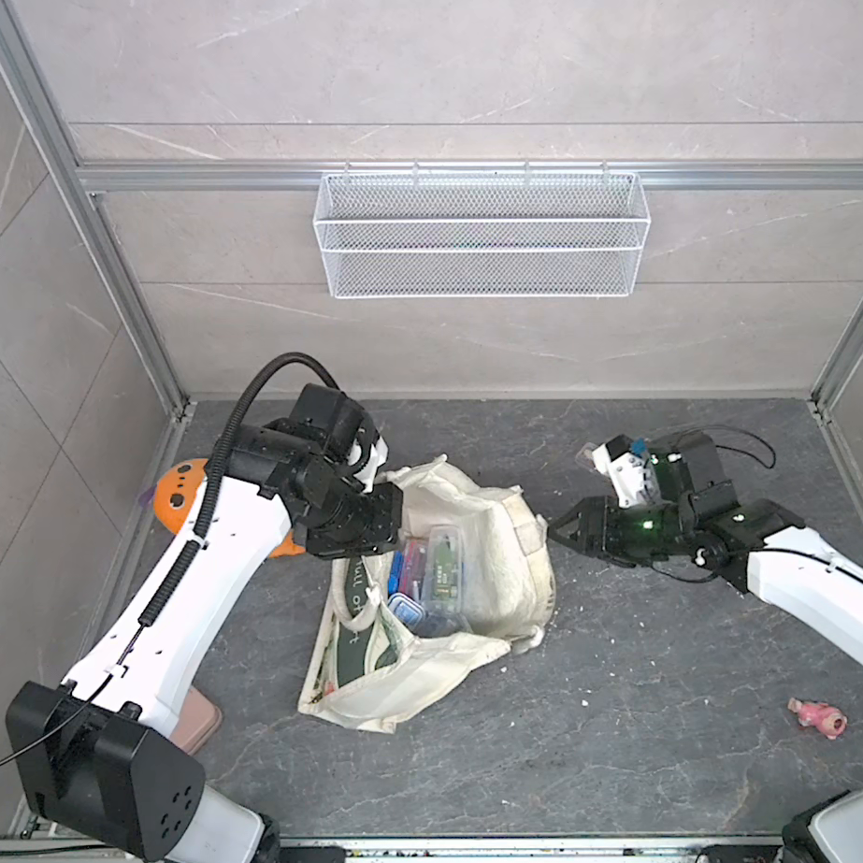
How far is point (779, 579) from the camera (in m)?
0.576
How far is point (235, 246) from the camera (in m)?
1.036
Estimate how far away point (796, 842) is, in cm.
67.3
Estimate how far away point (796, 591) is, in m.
0.564
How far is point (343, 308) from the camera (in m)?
1.133
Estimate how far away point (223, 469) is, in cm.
52.6
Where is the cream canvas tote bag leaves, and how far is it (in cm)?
(371, 670), 72.2 cm
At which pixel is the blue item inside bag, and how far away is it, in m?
(409, 582), 0.924 m
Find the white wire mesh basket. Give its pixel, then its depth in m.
(524, 244), 0.955 m
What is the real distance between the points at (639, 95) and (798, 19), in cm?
19.4
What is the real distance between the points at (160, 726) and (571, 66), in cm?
83.2
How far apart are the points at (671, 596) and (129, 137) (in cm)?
97.9
